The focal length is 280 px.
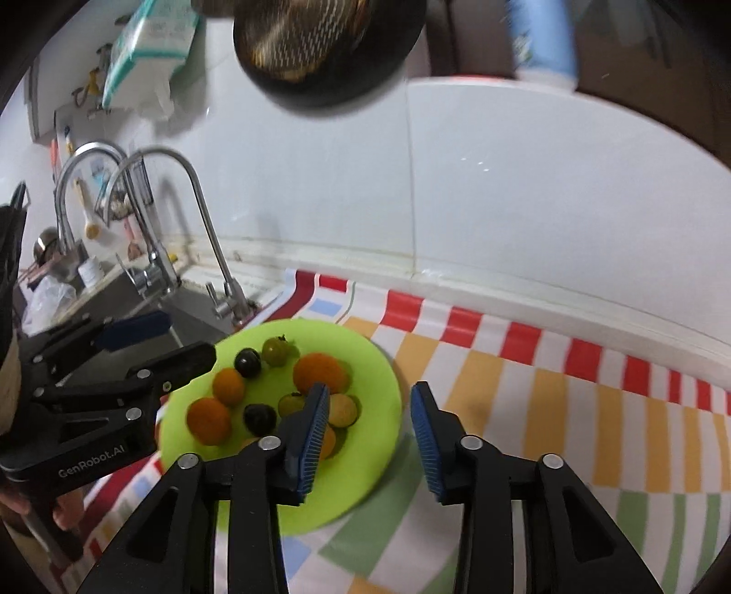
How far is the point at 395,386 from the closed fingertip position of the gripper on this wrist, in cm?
9.4

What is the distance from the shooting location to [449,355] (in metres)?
0.27

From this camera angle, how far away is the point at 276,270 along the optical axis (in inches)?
15.86

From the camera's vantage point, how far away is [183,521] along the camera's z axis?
4.1 centimetres

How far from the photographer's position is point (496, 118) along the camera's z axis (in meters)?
0.17

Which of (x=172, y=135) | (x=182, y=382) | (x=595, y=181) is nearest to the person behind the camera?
(x=182, y=382)

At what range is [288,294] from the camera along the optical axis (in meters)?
0.38

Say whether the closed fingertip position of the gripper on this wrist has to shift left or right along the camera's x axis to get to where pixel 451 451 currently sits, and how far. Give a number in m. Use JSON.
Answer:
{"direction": "right", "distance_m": 0.023}

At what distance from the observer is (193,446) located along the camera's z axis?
0.19 metres

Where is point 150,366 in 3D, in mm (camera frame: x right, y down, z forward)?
(-100, 24, 99)

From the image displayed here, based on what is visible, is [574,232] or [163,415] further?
[163,415]

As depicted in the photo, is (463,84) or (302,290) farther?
(302,290)

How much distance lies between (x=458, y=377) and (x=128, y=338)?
0.869ft

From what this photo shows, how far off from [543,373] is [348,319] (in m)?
0.22

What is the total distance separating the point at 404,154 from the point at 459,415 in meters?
0.24

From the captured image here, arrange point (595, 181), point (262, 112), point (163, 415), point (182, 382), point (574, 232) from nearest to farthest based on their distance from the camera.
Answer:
point (182, 382) < point (595, 181) < point (574, 232) < point (163, 415) < point (262, 112)

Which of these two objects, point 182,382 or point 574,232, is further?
point 574,232

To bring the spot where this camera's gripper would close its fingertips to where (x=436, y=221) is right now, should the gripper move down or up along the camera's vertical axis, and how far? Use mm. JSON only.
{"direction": "up", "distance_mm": 129}

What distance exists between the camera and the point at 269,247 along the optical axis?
401 mm

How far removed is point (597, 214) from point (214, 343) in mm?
466

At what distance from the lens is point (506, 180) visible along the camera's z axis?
0.674 ft

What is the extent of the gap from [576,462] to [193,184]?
0.46 metres

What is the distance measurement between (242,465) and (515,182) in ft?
0.87

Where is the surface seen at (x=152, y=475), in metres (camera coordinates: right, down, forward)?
(-0.199, 0.148, 0.168)

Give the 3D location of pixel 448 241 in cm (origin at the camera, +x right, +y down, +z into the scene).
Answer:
(7.9, -7.4, 27.1)

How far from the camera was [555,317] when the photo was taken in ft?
0.78

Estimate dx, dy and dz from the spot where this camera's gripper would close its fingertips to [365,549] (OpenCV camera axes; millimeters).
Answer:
(-4, 115, 6)
